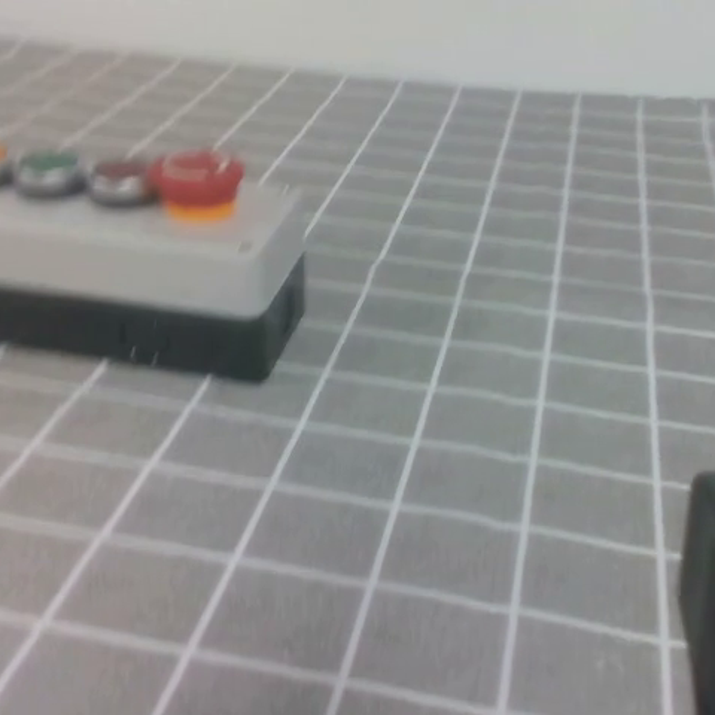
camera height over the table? 23.1 cm
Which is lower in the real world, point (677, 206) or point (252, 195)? Point (677, 206)
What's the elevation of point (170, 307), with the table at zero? 3.5 cm
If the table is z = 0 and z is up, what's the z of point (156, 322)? 2.6 cm
